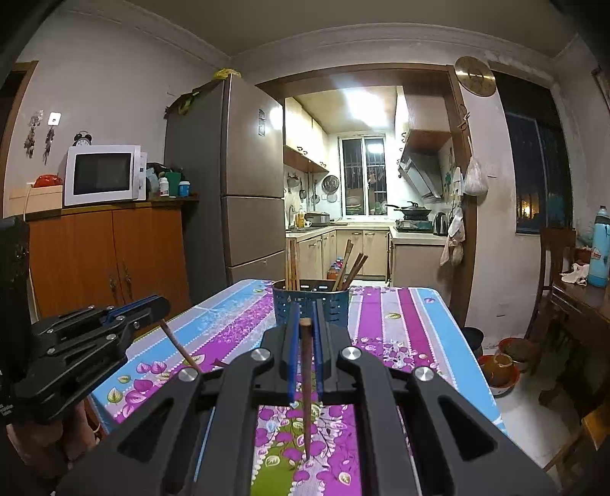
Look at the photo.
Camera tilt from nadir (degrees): 79
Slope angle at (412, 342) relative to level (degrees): 0
